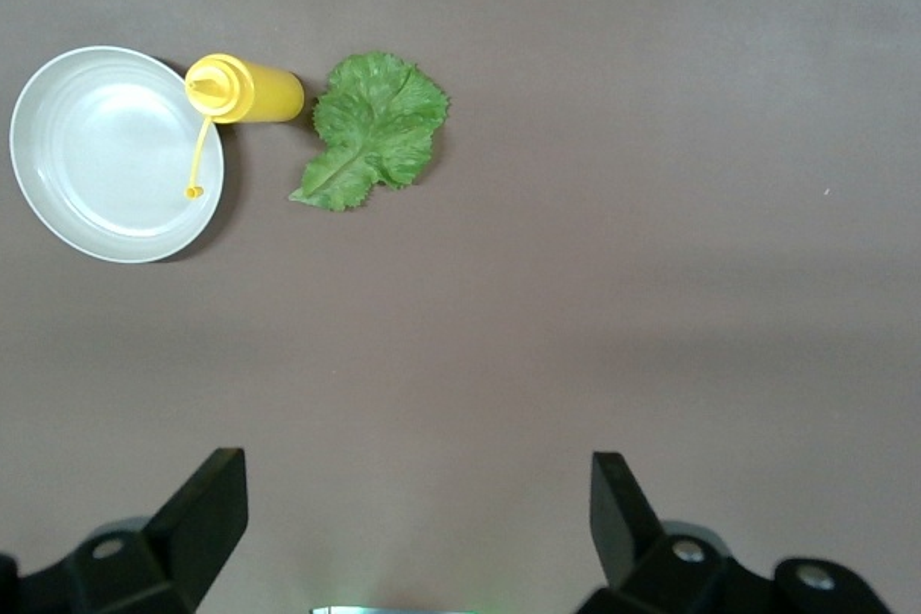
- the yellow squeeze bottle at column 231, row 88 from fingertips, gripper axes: Left: 14 centimeters; up: 14 centimeters; forward: 25 centimeters
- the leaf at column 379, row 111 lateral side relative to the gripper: Left
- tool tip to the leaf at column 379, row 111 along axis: 39 centimeters
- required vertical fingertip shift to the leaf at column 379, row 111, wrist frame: Up: 14 centimeters
